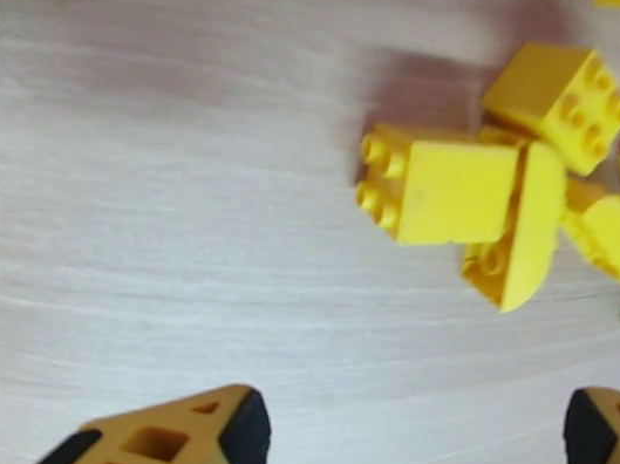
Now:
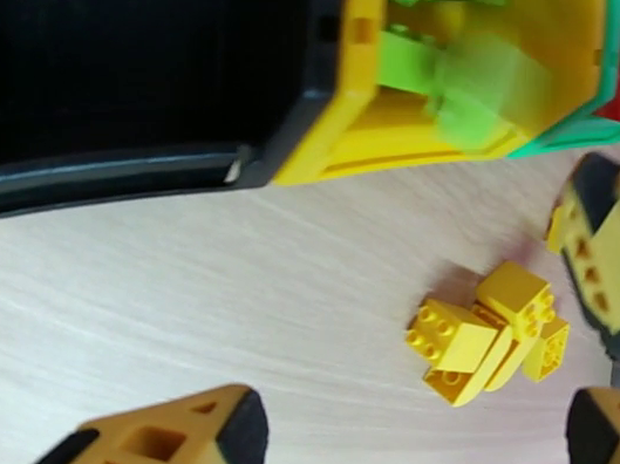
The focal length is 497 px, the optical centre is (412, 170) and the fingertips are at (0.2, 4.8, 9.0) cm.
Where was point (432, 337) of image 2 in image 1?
[384, 187]
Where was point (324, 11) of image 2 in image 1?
out of view
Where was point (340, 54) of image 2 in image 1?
out of view
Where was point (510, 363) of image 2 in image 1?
[583, 215]
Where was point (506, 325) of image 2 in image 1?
[533, 141]
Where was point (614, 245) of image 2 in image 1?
out of view
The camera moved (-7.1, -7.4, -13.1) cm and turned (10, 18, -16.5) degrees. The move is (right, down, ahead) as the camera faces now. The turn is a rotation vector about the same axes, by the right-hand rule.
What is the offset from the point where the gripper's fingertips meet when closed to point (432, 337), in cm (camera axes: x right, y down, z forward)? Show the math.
In image 1: (384, 187)
Lens distortion: small
Corrected for the turn = (384, 187) rotated by (-10, -18, 16.5) degrees = (201, 246)
Disparity in x = 201 - 432 = -231 px
Pixels from centre = 201 - 412 = -211 px
Depth = (focal length * move right - pixels from centre * move ahead) / disparity = (497 * (-7.1) - (-211) * (-13.1)) / (-231) = (-3528.7 - 2764.1) / (-231) = -6292.8 / (-231) = 27.2 cm
Right of the camera ≈ 1.2 cm
Down from the camera ≈ 9.5 cm
From the fingertips = (right, down, depth) - fingertips = (1.2, 9.5, 27.2) - (0.2, 4.8, 9.0) = (1.0, 4.7, 18.2) cm
Is that point where the fingertips would close? no
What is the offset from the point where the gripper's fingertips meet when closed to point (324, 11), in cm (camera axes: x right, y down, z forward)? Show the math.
In image 1: out of view, so can't triangulate
Depth ≈ 11.4 cm
Right of the camera ≈ -2.1 cm
Down from the camera ≈ -3.8 cm
From the fingertips = (right, down, depth) - fingertips = (-2.1, -3.8, 11.4) - (0.2, 4.8, 9.0) = (-2.3, -8.6, 2.4) cm
Is that point where the fingertips would close? no
